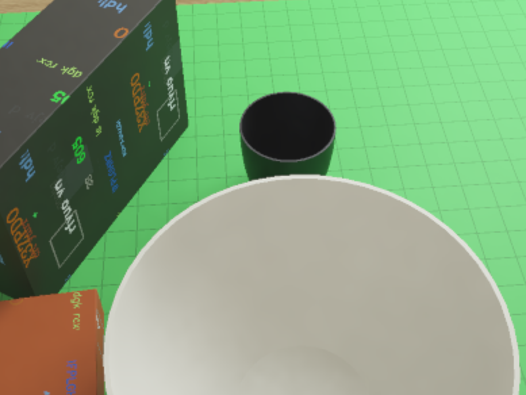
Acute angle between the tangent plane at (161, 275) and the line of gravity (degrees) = 12
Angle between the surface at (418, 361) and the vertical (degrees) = 50
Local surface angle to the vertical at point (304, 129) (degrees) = 7
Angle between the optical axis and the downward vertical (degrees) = 38
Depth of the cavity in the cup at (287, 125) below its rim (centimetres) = 8
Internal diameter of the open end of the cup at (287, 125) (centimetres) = 8
